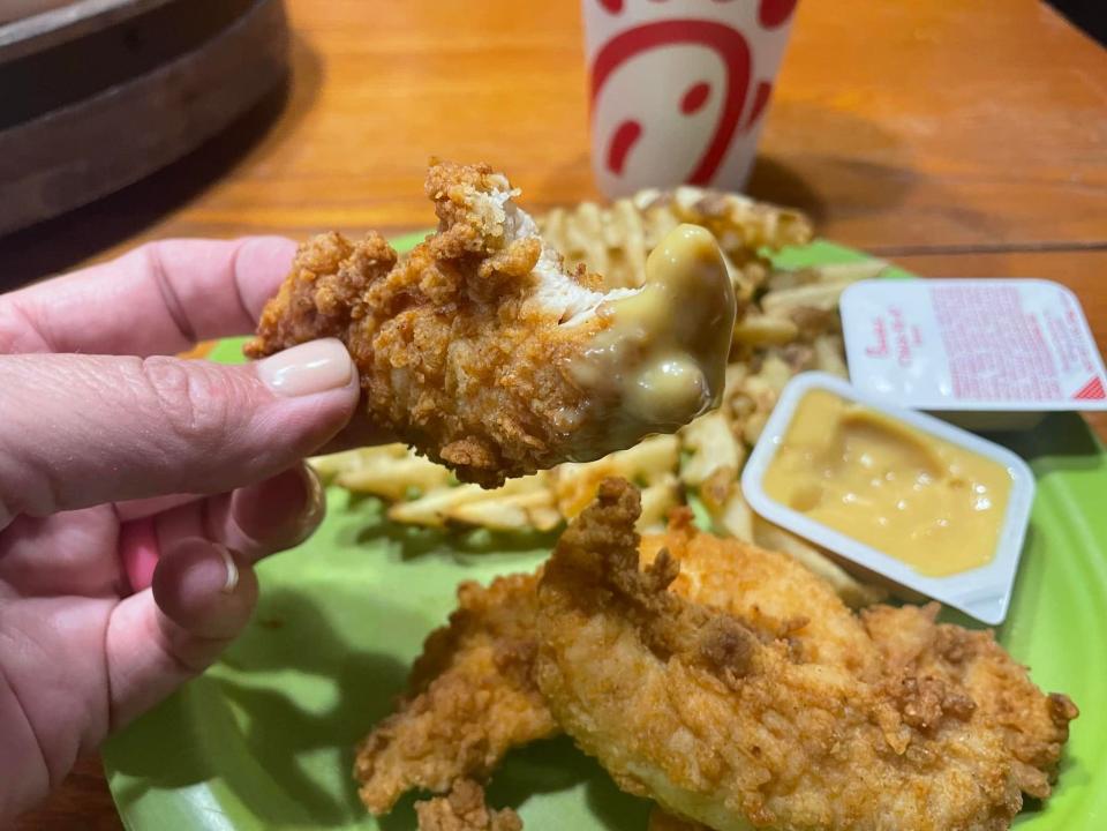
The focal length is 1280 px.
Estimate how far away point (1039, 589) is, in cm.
32.3
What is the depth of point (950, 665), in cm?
28.9
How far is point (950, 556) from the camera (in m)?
0.321
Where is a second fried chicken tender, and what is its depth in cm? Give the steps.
Pixel: (512, 332)
Edges: (266, 305), (723, 360)
Size in the image = sqrt((723 - 266)^2 + (360 - 305)^2) = 460 px
Physical size: about 8.3 cm
Distance = focal length * physical size / size in the image = 1280 * 8.3 / 460 = 23.1 cm
